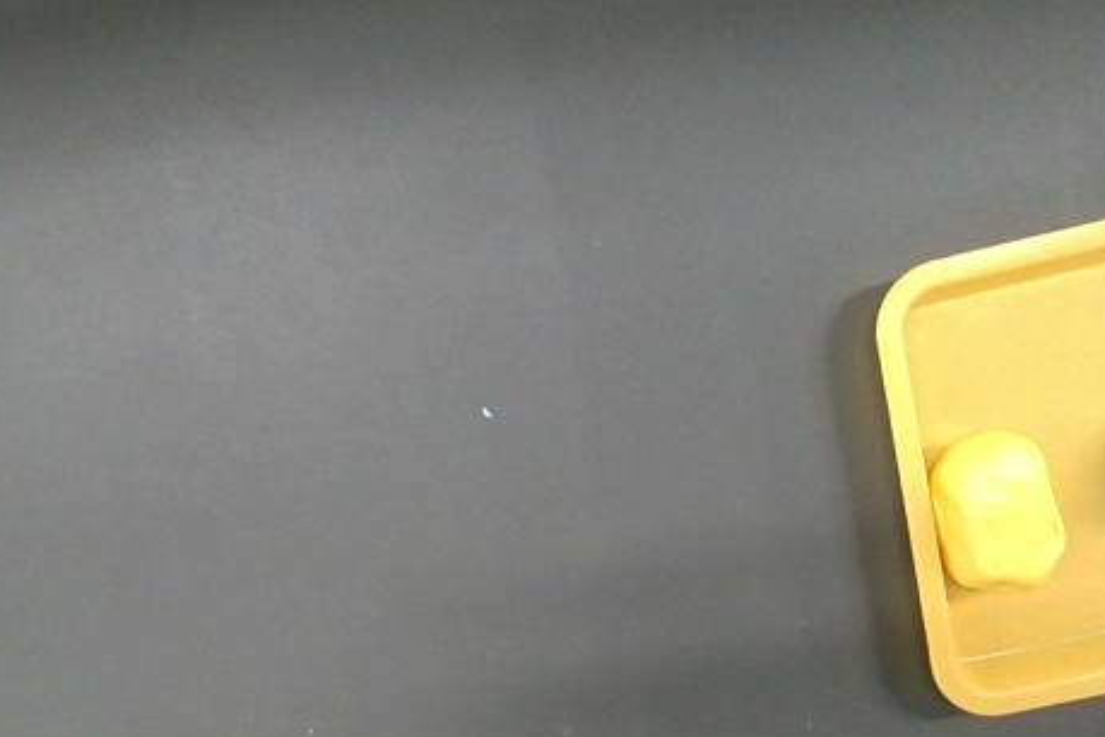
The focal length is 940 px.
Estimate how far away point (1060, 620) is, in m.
0.547
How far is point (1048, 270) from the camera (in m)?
0.517
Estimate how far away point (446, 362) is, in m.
0.545
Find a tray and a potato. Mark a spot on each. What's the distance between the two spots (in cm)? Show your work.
Tray: pixel (916, 441), depth ~ 51.2 cm
Potato: pixel (997, 506), depth ~ 48.8 cm
Offset in the image plane ~ 4.7 cm
Depth offset = 51.2 - 48.8 = 2.4 cm
Total distance = sqrt(offset in the image plane**2 + depth offset**2) = sqrt(4.7**2 + 2.4**2) = 5.3 cm
